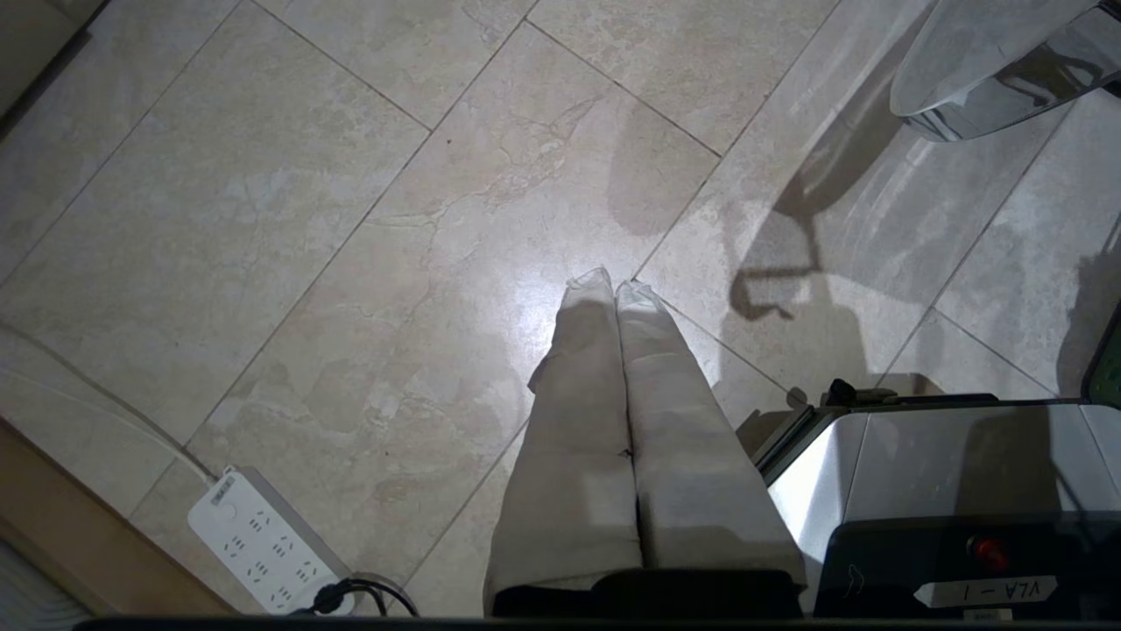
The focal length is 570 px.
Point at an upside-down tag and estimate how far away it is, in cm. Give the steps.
Position in the image: (984, 591)
Edge pixels: (917, 597), (1054, 589)
Size in pixels = √((1054 - 917)² + (597 - 589)²) = 137 px
Real size ≈ 11.4 cm
Depth = focal length · real size / size in pixels = 570 · 11.4 / 137 = 47.4 cm
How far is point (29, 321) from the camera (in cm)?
75.3
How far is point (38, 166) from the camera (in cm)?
76.9
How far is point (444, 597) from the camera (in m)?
0.718
